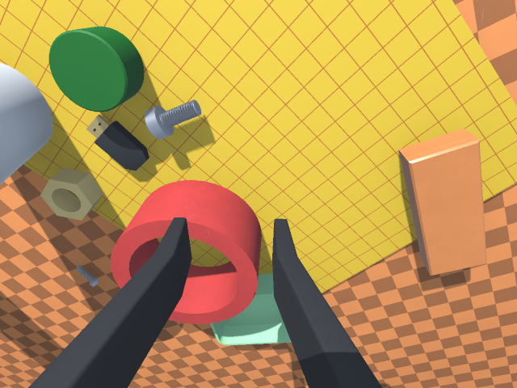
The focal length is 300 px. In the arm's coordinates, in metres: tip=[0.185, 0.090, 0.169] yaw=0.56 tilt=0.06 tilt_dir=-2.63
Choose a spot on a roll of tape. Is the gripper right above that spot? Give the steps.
Roll of tape: at (207, 224)
Spot straight below the gripper: (251, 143)
Gap right in the picture: about -0.023 m
Gap up in the picture: about -0.034 m
Picture right, in the arm's axes = (cos(yaw), sin(yaw)) = (cos(0.56), sin(0.56)) = (0.847, 0.531)
Picture up, in the arm's axes = (-sin(yaw), cos(yaw)) = (-0.531, 0.847)
Move = gap right * picture right + gap up * picture up = -0.023 * (0.847, 0.531) + (-0.034) * (-0.531, 0.847) = (-0.001, -0.041) m
Target = tip + move = (0.185, 0.090) + (-0.001, -0.041) = (0.184, 0.049) m
Length of the move = sqrt((-0.001)^2 + (-0.041)^2) = 0.041 m
Lined up (within 0.02 m)? 0.041 >= 0.02, so no
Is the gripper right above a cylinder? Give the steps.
Cylinder: at (96, 67)
Spot straight below the gripper: (251, 143)
Gap right in the picture: about -0.079 m
Gap up in the picture: about 0.051 m
Picture right, in the arm's axes = (cos(yaw), sin(yaw)) = (cos(0.56), sin(0.56)) = (0.847, 0.531)
Picture up, in the arm's axes = (-sin(yaw), cos(yaw)) = (-0.531, 0.847)
Move = gap right * picture right + gap up * picture up = -0.079 * (0.847, 0.531) + 0.051 * (-0.531, 0.847) = (-0.094, 0.001) m
Target = tip + move = (0.185, 0.090) + (-0.094, 0.001) = (0.091, 0.091) m
Length of the move = sqrt((-0.094)^2 + 0.001^2) = 0.094 m
Lined up (within 0.02 m)? 0.094 >= 0.02, so no
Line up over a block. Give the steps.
Block: at (446, 200)
Spot straight below the gripper: (251, 143)
Gap right in the picture: about 0.126 m
Gap up in the picture: about -0.026 m
Picture right, in the arm's axes = (cos(yaw), sin(yaw)) = (cos(0.56), sin(0.56)) = (0.847, 0.531)
Picture up, in the arm's axes = (-sin(yaw), cos(yaw)) = (-0.531, 0.847)
Move = gap right * picture right + gap up * picture up = 0.126 * (0.847, 0.531) + (-0.026) * (-0.531, 0.847) = (0.121, 0.045) m
Target = tip + move = (0.185, 0.090) + (0.121, 0.045) = (0.306, 0.135) m
Length of the move = sqrt(0.121^2 + 0.045^2) = 0.129 m
Lined up already (within 0.02 m)? 0.129 >= 0.02, so no
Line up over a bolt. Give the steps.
Bolt: at (172, 117)
Spot straight below the gripper: (251, 143)
Gap right in the picture: about -0.047 m
Gap up in the picture: about 0.021 m
Picture right, in the arm's axes = (cos(yaw), sin(yaw)) = (cos(0.56), sin(0.56)) = (0.847, 0.531)
Picture up, in the arm's axes = (-sin(yaw), cos(yaw)) = (-0.531, 0.847)
Move = gap right * picture right + gap up * picture up = -0.047 * (0.847, 0.531) + 0.021 * (-0.531, 0.847) = (-0.051, -0.007) m
Target = tip + move = (0.185, 0.090) + (-0.051, -0.007) = (0.134, 0.083) m
Length of the move = sqrt((-0.051)^2 + (-0.007)^2) = 0.051 m
Lined up already (within 0.02 m)? 0.051 >= 0.02, so no
